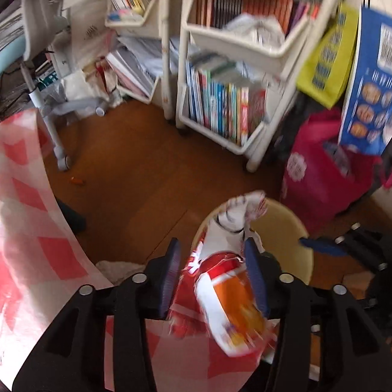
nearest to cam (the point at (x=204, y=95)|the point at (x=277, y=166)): The point at (x=204, y=95)
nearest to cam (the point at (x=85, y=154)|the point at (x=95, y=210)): The point at (x=95, y=210)
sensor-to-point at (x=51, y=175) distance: 56 cm
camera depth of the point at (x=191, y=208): 53 cm
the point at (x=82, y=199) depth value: 53 cm
